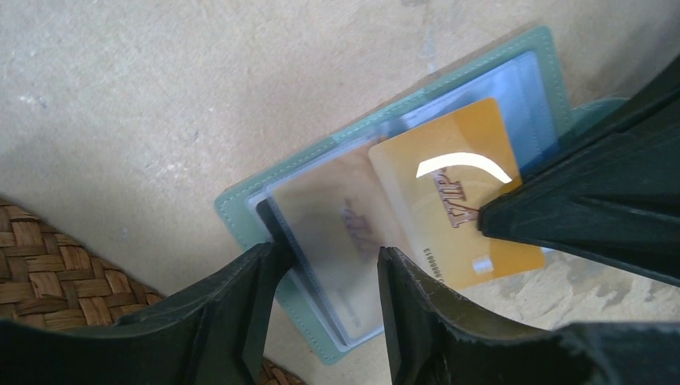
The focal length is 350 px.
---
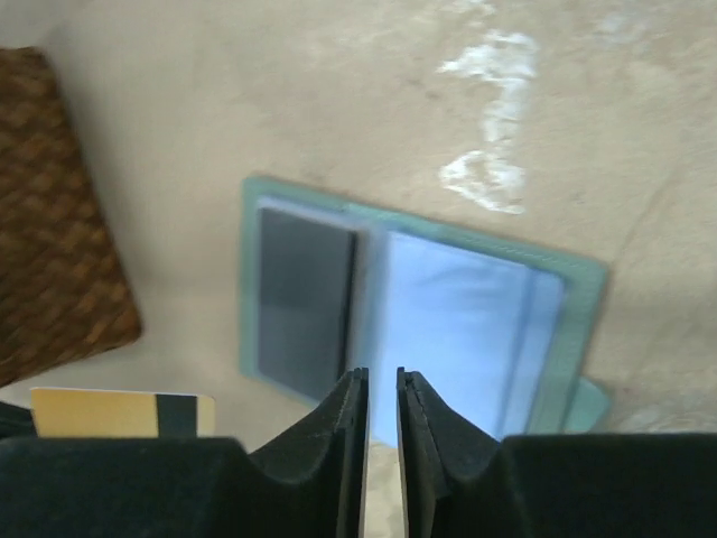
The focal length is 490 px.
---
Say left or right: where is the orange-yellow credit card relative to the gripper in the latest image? left
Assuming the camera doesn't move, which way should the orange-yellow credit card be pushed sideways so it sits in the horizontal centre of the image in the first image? left
